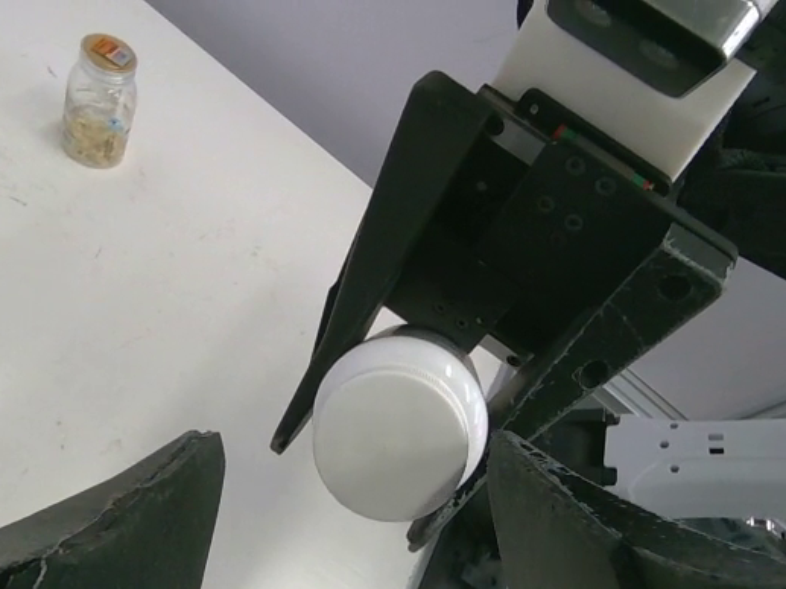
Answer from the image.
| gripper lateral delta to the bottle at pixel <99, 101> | 19.4 cm left |
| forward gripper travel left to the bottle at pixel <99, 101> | 35.5 cm |
